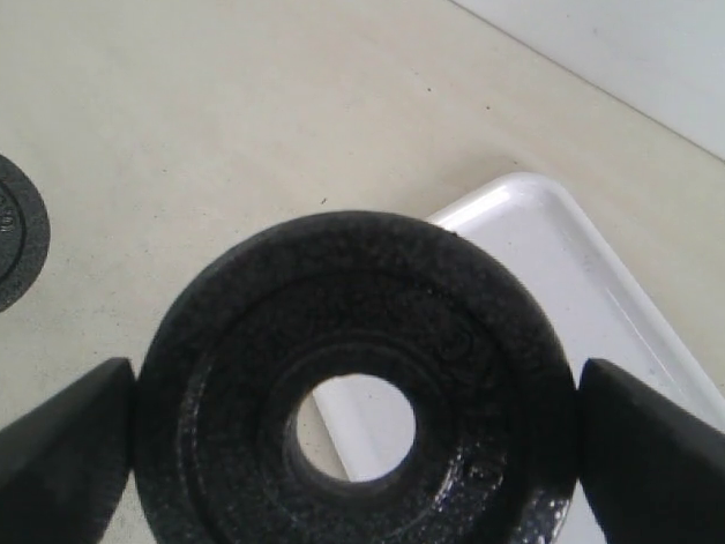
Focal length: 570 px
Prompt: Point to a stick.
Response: not in this picture

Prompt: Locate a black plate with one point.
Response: (353, 386)

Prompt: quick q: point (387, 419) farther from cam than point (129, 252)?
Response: no

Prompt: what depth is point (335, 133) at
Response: about 42.6 centimetres

